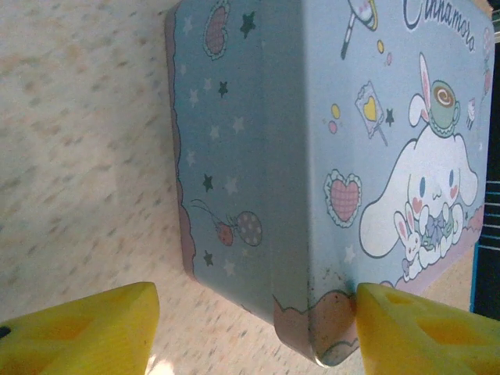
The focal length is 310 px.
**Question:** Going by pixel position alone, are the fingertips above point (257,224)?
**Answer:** No.

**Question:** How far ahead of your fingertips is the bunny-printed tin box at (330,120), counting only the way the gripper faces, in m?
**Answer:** About 0.011 metres.

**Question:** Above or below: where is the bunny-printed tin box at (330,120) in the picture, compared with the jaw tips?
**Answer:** In the picture, the bunny-printed tin box at (330,120) is above the jaw tips.

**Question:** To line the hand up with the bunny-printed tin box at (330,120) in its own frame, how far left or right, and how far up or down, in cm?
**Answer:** Move the gripper 2.0 centimetres right and 5.2 centimetres up.

